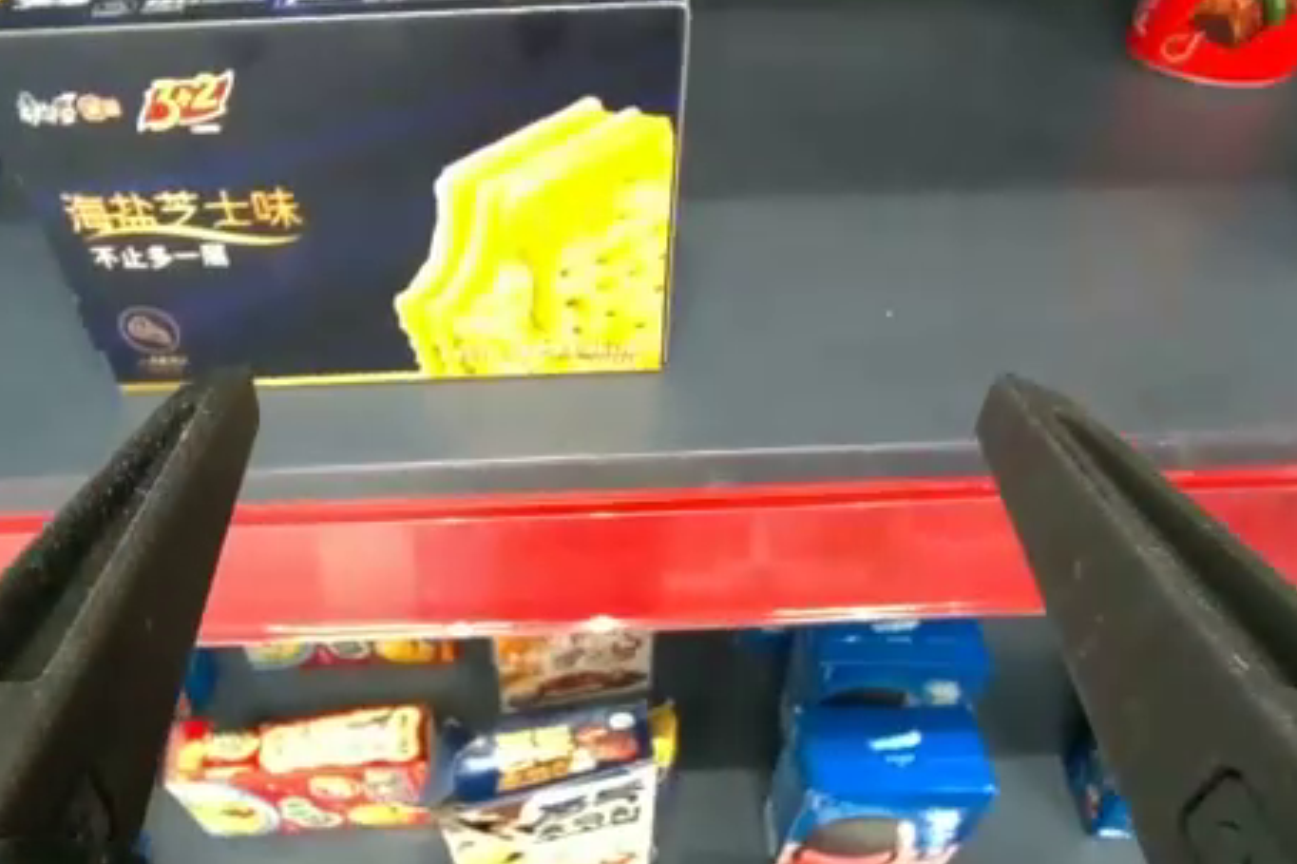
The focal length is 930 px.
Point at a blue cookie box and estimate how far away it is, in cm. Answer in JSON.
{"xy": [890, 765], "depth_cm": 46.6}
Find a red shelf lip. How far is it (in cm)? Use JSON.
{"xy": [731, 554], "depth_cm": 24.6}
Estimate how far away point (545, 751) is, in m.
0.457
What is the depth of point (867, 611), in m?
0.255
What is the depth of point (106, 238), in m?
0.234
